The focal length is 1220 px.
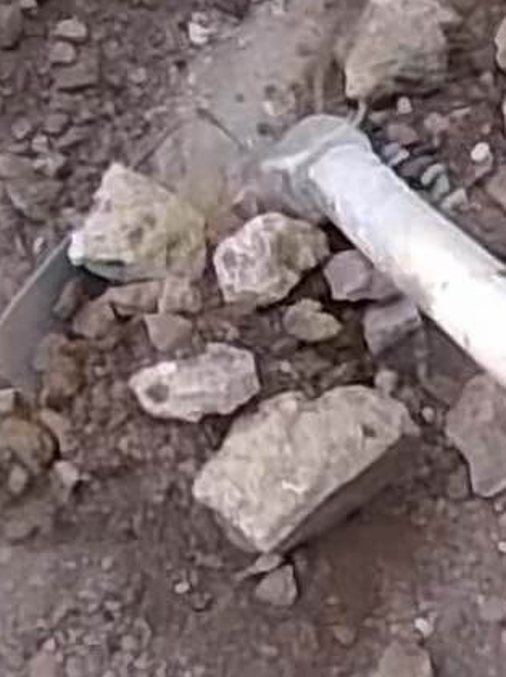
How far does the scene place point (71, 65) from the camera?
2.692 feet

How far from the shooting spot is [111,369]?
2.339ft

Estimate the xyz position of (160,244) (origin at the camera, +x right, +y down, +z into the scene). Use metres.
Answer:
(-0.054, -0.055, 0.705)

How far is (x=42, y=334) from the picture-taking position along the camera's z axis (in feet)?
2.35

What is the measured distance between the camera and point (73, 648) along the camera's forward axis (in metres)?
0.75

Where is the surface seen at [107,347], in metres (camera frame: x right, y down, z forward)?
(-0.085, 0.005, 0.712)

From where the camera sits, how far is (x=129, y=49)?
0.84 m

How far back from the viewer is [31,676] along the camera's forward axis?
748 mm

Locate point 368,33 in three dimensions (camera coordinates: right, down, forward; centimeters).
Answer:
(7.4, -19.7, 79.2)

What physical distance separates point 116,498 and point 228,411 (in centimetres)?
10.1

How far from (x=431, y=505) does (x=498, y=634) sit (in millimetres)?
86

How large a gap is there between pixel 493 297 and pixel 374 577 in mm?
266

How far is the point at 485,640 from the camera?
763 mm

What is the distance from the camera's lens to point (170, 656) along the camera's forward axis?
0.75m

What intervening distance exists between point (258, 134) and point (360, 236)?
201mm

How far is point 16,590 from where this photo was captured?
766 mm
